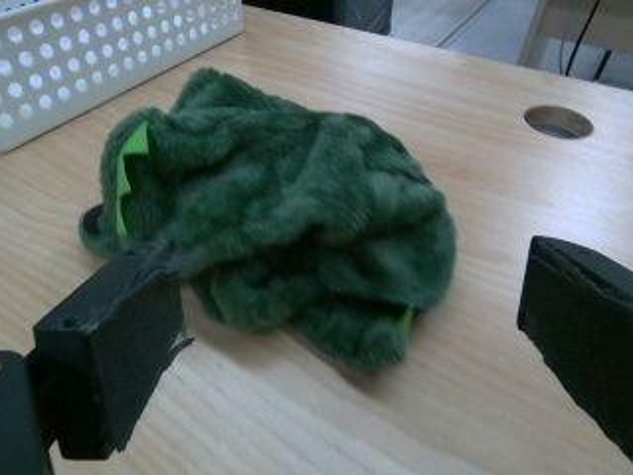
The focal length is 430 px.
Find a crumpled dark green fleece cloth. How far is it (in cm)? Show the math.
Position in the image: (281, 224)
Opposite edges: (104, 155), (452, 273)
Size in the image = √((452 − 104)² + (273 − 155)²) = 367 px
Actual size ≈ 16.6 cm
Distance from the camera = focal length × actual size / size in the image = 430 × 16.6 / 367 = 19.4 cm
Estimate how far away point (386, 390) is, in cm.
17.9
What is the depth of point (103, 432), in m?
0.067
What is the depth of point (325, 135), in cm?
19.2
